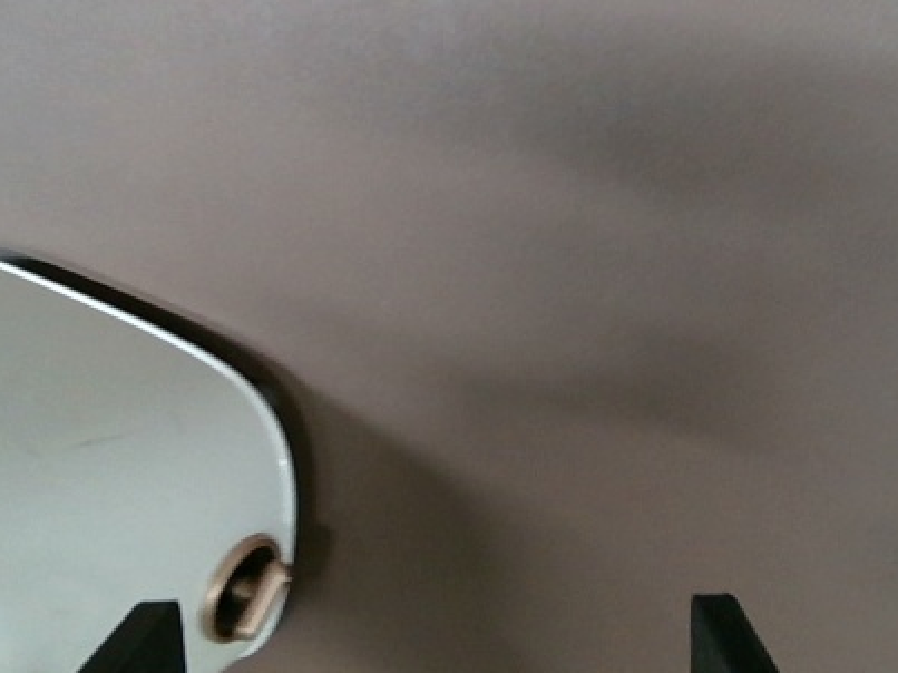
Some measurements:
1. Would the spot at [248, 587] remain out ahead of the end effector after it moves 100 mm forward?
yes
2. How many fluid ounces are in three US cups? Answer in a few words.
24 fluid ounces
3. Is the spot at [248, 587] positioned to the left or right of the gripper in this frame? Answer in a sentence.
Compared with the jaws, the spot at [248, 587] is off to the left.
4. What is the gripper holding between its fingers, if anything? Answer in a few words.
Nothing visible
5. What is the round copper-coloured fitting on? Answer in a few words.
A pale, round-cornered panel
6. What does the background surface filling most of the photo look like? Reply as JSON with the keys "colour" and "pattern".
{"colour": "brownish grey", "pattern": "plain"}
